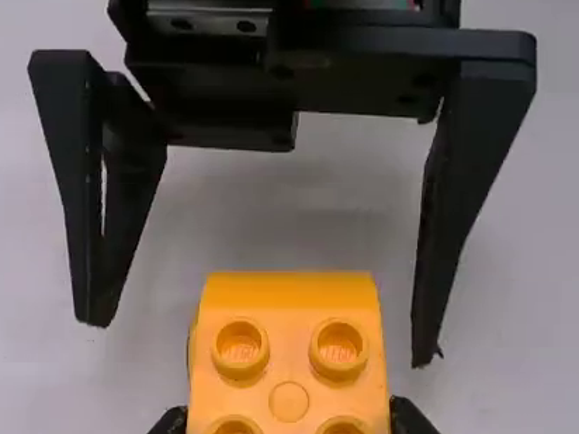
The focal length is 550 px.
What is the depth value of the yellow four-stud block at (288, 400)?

The yellow four-stud block at (288, 400) appears at a camera distance of 8.5 centimeters.

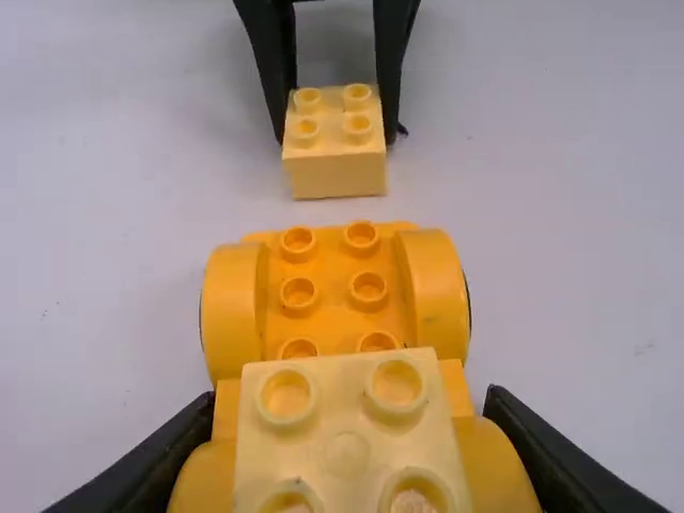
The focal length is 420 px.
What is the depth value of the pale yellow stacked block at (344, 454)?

The pale yellow stacked block at (344, 454) appears at a camera distance of 6.0 centimeters.

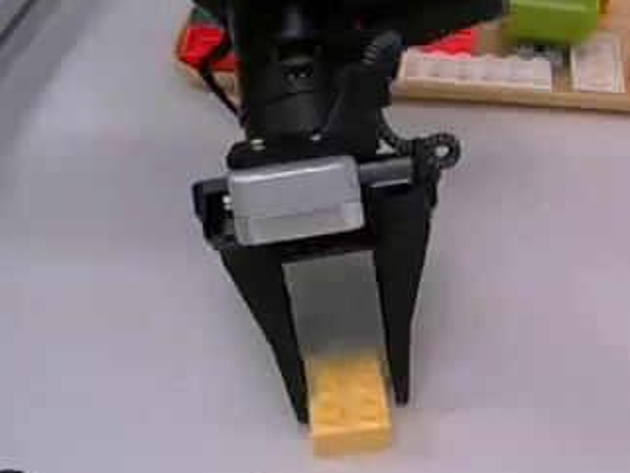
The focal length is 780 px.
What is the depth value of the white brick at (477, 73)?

The white brick at (477, 73) appears at a camera distance of 47.5 centimeters.

